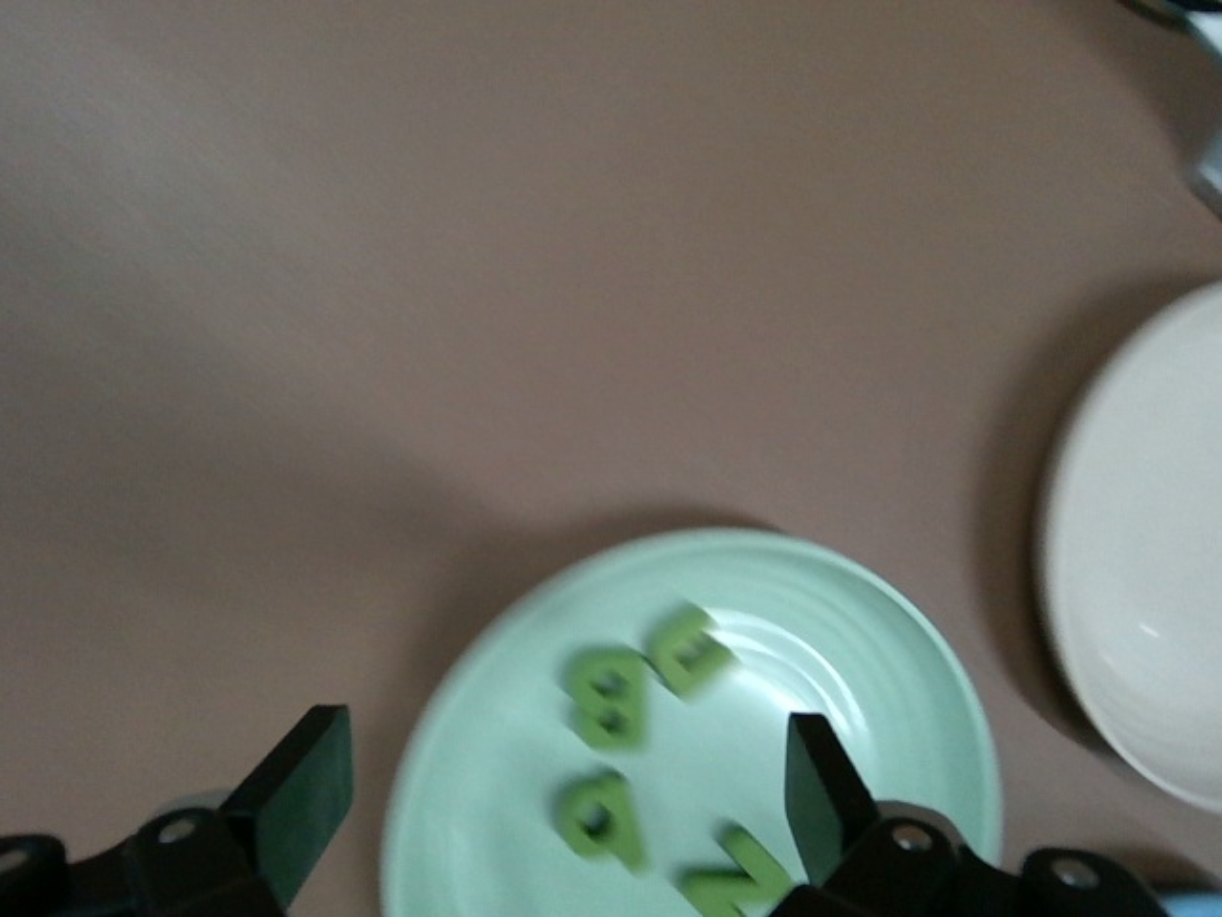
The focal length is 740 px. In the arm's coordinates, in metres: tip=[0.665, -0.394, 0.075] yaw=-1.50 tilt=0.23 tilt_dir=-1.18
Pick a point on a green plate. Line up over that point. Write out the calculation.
Green plate: at (825, 640)
Going straight down, the gripper lands at: (537, 664)
Offset right in the picture ≈ 0.099 m
Offset up in the picture ≈ 0.000 m
Picture right, in the arm's axes = (cos(yaw), sin(yaw)) = (cos(-1.50), sin(-1.50)) = (0.071, -0.997)
Picture up, in the arm's axes = (-sin(yaw), cos(yaw)) = (0.997, 0.071)
Move = offset right × picture right + offset up × picture up = 0.099 × (0.071, -0.997) + 0.000 × (0.997, 0.071) = (0.007, -0.099) m
New position = tip + move = (0.665, -0.394) + (0.007, -0.099) = (0.672, -0.493) m
Length of the move = √(0.007² + (-0.099)²) = 0.099 m
Already lined up (within 0.02 m)? 0.099 ≥ 0.02, so no
